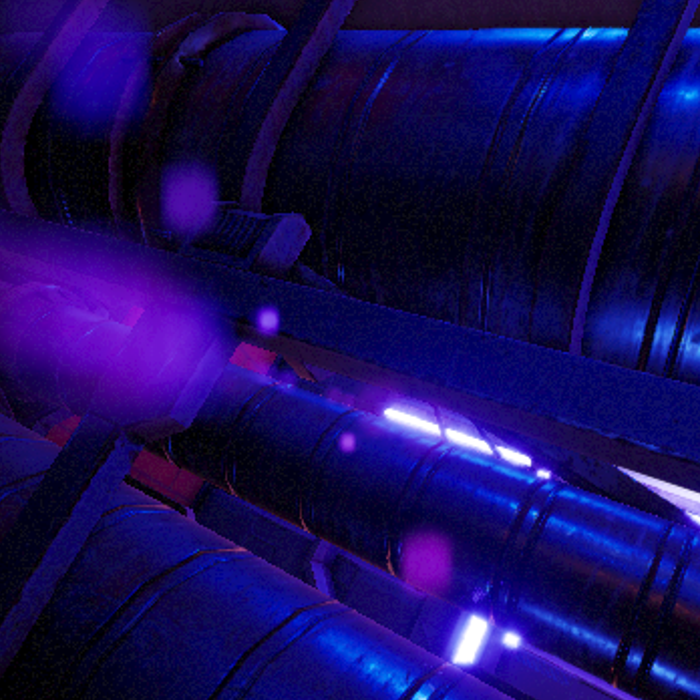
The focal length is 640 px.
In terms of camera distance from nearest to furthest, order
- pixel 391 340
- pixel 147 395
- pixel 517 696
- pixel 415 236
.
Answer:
pixel 391 340
pixel 147 395
pixel 415 236
pixel 517 696

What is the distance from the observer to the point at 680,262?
7.40ft

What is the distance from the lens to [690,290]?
225 cm

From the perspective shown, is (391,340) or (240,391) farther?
(240,391)

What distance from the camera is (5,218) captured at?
309cm

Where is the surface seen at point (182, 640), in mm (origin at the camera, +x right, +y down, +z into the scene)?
(-570, 980, 2077)

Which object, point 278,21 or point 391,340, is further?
point 278,21

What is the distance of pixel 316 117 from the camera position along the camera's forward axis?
303 centimetres

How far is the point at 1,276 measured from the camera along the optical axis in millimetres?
5325

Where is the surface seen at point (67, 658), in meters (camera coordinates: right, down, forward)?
(-0.97, 1.06, 2.09)

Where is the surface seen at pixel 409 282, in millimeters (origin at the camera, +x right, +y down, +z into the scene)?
(249, -288, 2863)

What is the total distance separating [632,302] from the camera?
7.73 ft

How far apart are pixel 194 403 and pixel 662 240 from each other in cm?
171

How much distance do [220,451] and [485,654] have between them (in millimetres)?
5761

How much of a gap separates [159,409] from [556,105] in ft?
6.04

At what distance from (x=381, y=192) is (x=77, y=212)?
225cm

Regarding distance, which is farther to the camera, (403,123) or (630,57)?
(403,123)

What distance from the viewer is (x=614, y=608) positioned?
233 cm

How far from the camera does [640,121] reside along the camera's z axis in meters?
2.24

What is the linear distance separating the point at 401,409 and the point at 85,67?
6637 millimetres

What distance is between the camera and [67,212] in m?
4.13

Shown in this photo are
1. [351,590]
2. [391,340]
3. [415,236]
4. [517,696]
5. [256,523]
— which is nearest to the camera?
[391,340]

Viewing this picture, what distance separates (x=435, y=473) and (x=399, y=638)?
73 centimetres
